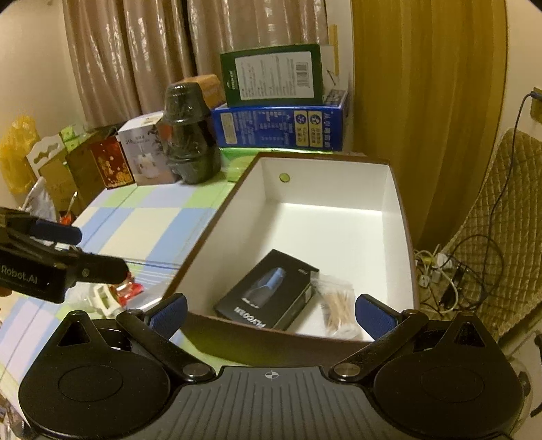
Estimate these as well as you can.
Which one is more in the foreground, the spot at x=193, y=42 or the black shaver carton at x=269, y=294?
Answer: It's the black shaver carton at x=269, y=294.
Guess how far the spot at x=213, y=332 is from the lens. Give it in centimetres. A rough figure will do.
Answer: 24 cm or so.
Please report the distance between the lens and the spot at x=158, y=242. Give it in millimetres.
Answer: 483 mm, roughly.
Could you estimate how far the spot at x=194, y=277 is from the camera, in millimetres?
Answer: Approximately 289 mm.
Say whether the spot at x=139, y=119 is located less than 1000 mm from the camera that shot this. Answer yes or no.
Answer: Yes.
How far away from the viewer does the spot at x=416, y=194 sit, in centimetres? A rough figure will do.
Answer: Somewhere near 76 cm.
